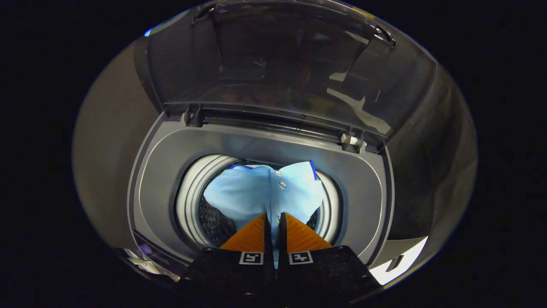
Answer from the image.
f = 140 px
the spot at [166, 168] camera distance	0.169 meters
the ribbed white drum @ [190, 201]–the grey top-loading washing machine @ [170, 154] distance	0.090 meters
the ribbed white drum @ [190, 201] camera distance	0.178 meters
